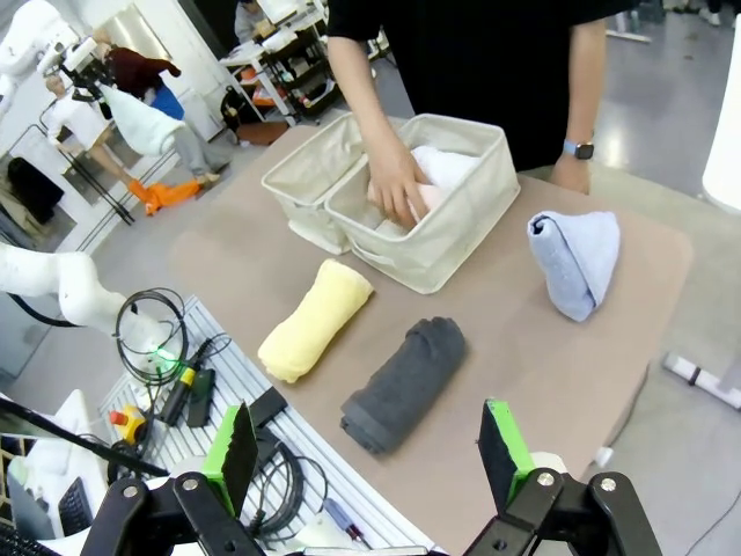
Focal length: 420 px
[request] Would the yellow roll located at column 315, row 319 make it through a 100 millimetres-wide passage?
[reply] yes
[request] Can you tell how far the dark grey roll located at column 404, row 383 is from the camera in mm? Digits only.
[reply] 536
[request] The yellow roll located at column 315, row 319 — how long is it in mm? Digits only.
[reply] 216
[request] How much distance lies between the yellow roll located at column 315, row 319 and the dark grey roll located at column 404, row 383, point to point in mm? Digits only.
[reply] 202
